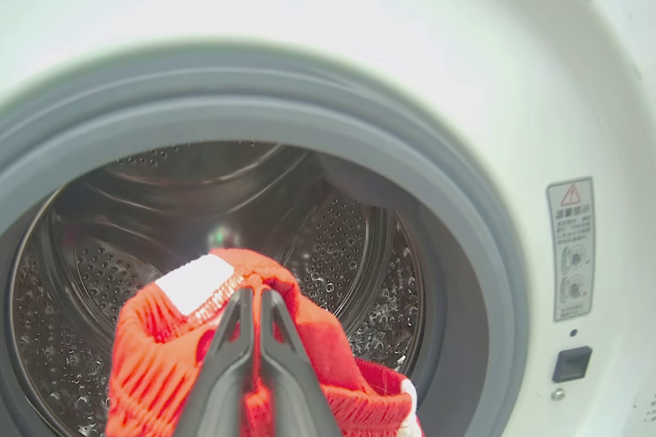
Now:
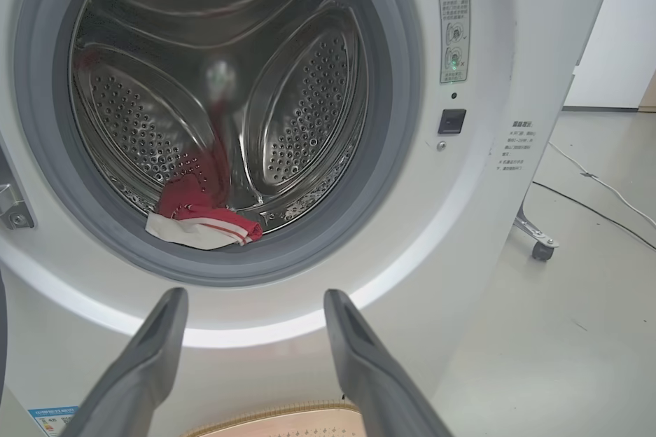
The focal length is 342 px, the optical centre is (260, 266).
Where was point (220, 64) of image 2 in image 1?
[223, 228]
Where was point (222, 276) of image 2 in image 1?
out of view
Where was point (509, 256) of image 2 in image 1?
hidden
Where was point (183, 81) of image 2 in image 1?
[182, 247]
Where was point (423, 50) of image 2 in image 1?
[530, 285]
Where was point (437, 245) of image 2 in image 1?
out of view
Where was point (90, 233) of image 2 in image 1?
out of view
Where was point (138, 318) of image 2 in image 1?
out of view
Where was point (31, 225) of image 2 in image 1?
out of view
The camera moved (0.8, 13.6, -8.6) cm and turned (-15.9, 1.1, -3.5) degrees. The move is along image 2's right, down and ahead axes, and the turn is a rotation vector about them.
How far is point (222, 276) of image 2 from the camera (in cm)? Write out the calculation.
In image 1: out of view, so can't triangulate
Depth ~ 34.9 cm
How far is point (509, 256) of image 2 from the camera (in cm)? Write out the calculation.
In image 1: hidden, so can't triangulate
Depth ~ 91.7 cm
